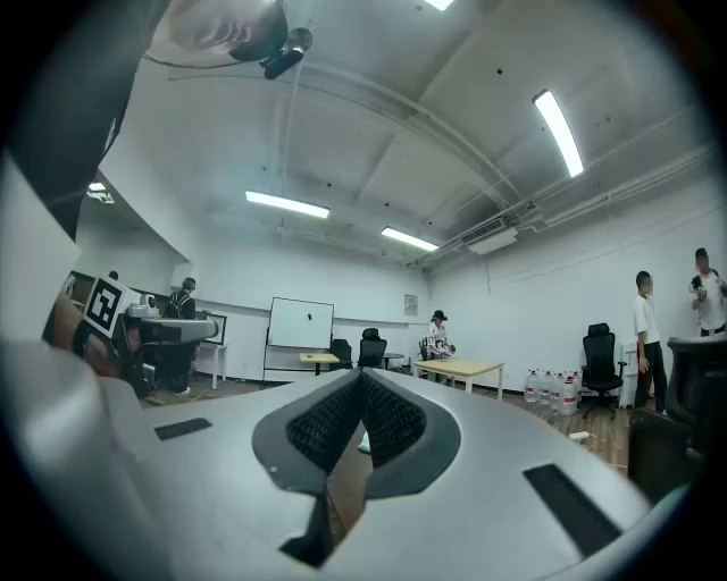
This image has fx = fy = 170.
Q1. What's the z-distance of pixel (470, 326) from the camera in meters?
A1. 3.50 m

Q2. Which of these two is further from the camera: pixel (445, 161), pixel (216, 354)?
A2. pixel (216, 354)

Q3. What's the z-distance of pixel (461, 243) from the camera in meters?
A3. 3.34 m

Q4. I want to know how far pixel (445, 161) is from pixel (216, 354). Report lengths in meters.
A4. 4.69 m

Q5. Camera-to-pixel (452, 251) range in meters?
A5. 4.24 m

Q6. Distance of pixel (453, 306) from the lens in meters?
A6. 4.04 m

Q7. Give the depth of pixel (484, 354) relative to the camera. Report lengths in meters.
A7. 3.05 m

